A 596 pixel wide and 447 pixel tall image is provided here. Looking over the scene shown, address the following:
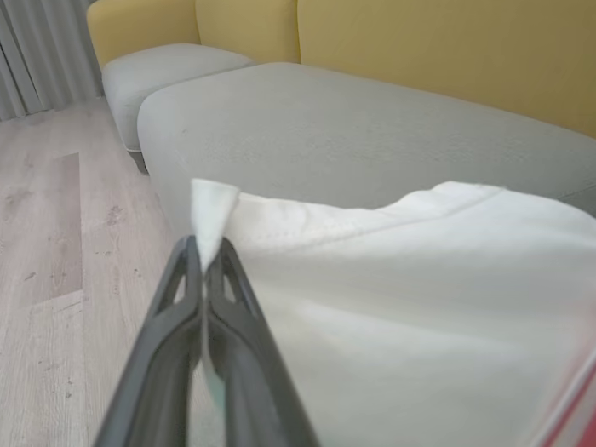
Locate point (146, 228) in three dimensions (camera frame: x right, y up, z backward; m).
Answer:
(-0.457, -0.016, -1.202)

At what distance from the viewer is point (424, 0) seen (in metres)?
0.928

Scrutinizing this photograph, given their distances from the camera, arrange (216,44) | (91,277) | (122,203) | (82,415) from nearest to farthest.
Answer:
(82,415)
(91,277)
(122,203)
(216,44)

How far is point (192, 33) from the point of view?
2.331 meters

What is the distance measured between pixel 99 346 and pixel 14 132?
91.14 inches

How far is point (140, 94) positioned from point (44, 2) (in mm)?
1998

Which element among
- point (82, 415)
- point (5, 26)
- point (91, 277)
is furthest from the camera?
point (5, 26)

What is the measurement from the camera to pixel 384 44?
42.17 inches

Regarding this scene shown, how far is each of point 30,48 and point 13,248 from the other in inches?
88.62

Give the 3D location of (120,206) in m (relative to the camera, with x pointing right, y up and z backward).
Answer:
(-0.607, 0.059, -1.348)

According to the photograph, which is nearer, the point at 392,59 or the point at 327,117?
the point at 327,117

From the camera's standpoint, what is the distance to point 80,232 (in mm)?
1210

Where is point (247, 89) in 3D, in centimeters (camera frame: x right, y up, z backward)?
(-12.5, 33.3, -102.8)

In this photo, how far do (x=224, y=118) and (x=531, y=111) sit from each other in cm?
54.1

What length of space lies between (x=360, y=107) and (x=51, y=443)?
802 mm

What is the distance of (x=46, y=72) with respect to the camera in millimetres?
2745

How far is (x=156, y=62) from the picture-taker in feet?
5.657

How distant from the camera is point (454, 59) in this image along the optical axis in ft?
2.954

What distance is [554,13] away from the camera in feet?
2.332

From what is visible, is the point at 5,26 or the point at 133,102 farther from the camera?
the point at 5,26

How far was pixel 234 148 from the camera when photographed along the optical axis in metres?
0.708

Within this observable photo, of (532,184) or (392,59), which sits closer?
(532,184)

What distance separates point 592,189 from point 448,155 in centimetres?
16.1
